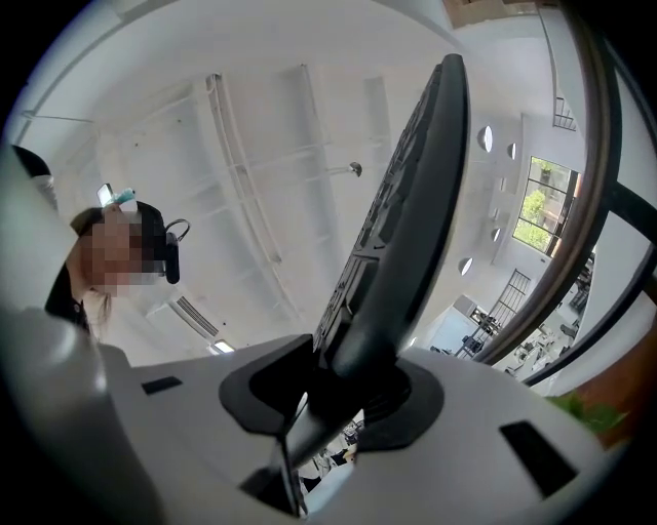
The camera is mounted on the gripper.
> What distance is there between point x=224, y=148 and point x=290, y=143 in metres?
0.85
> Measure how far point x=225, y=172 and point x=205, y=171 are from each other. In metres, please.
0.25
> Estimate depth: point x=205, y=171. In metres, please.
1.47
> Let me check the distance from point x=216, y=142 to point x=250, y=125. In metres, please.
0.48
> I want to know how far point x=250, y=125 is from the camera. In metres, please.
1.46
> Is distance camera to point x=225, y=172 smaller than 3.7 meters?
yes
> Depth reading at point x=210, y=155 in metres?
1.41
